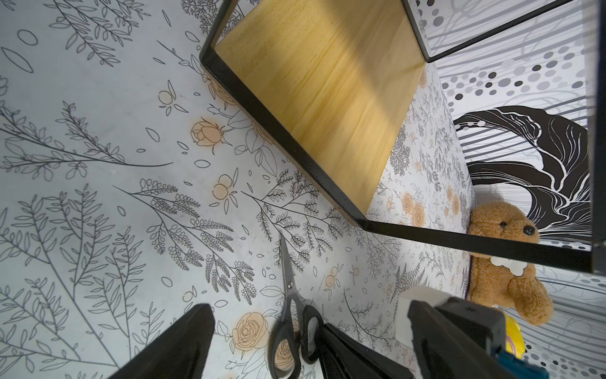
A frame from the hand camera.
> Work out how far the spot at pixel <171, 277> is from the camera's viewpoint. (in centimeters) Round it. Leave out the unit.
13
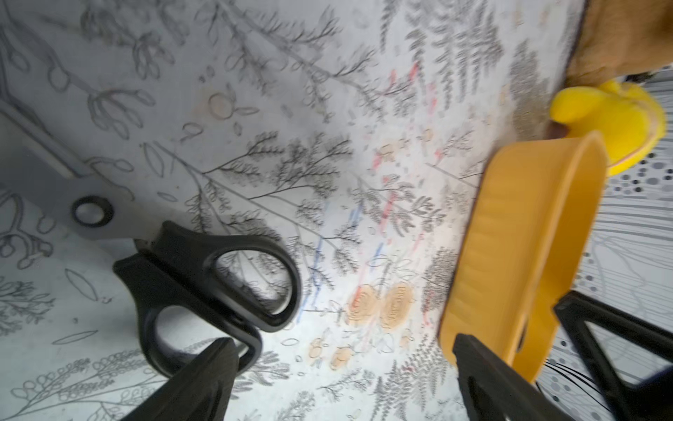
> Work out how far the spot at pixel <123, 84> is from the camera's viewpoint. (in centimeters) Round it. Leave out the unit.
8
